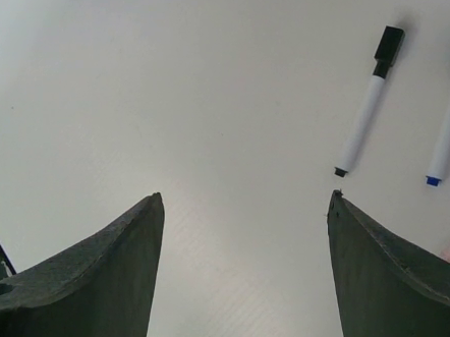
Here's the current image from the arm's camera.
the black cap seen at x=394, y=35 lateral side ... right
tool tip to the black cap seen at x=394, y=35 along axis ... 6.3 inches
